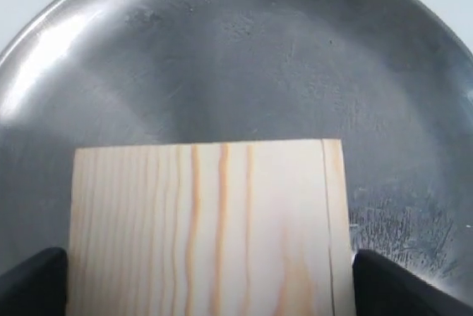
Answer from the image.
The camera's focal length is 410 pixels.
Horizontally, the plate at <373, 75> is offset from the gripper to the right.
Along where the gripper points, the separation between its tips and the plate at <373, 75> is 10.2cm.
